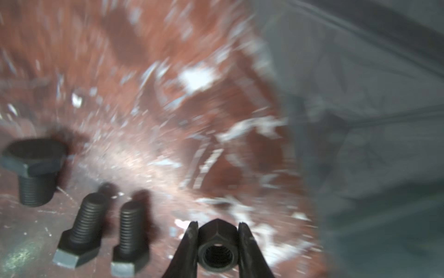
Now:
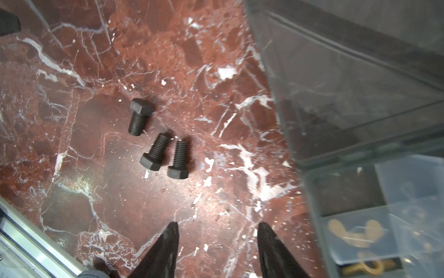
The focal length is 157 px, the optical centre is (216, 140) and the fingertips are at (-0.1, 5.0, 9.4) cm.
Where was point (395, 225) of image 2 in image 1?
out of view
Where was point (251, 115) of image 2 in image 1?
[247, 150]
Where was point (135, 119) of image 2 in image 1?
[26, 184]
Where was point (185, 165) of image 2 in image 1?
[142, 242]
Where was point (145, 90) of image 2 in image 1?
[42, 116]
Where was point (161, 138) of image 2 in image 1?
[89, 210]
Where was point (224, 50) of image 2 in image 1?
[189, 35]
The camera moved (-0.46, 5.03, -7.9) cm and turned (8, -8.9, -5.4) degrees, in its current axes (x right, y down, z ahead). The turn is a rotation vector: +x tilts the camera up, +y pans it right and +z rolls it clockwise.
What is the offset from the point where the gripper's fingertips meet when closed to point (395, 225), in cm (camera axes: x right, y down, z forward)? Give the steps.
In image 1: out of view, so can't triangulate
Depth by eye ≈ 15.8 cm
Right of the camera ≈ 18.1 cm
Down from the camera ≈ 8.1 cm
Offset = (right, down, depth) - fingertips = (18.1, 8.1, 15.8) - (-0.1, 5.0, 9.4) = (18.2, 3.1, 6.4) cm
Between the fingers? no
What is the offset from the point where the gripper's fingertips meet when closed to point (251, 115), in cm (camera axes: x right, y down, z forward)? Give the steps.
In image 1: (247, 150)
Lens distortion: small
Corrected for the turn = (247, 150) rotated by (-8, 8.9, 5.4) degrees = (272, 178)
Disparity in y = 178 - 115 = 63 px
Pixels from centre = 178 - 140 = 38 px
Depth = (focal length * move down - pixels from centre * move ahead) / disparity = (157 * 5.03 - 38 * (-7.9)) / 63 = (789.71 - (-300.2)) / 63 = 1089.91 / 63 = 17.3 cm
Right of the camera ≈ 3.8 cm
Down from the camera ≈ -2.6 cm
Offset = (right, down, depth) - fingertips = (3.8, -2.6, 17.3) - (-0.1, 5.0, 9.4) = (3.9, -7.6, 7.9) cm
Between the fingers? no
